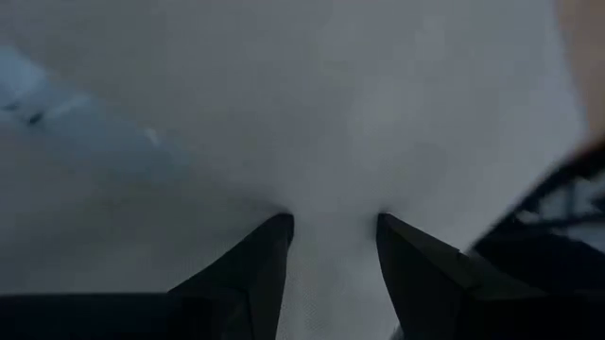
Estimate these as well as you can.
[request] Between point (x=579, y=120) and point (x=129, y=64), which is nearer the lens?
[A] point (x=129, y=64) [B] point (x=579, y=120)
[reply] [A] point (x=129, y=64)
[request] Looking at this photo, is point (x=421, y=305) or point (x=295, y=51) farther from where the picture was taken?
[A] point (x=421, y=305) [B] point (x=295, y=51)
[reply] [B] point (x=295, y=51)
[request] how about point (x=419, y=320), is it farther than 2.1 in from the camera
[A] Yes [B] No
[reply] [A] Yes
[request] please estimate depth for point (x=366, y=38)
[A] 6 in [B] 4 in
[reply] [B] 4 in
[request] What's the z-distance of point (x=138, y=48) from the camera?
[A] 3 in [B] 7 in
[reply] [A] 3 in
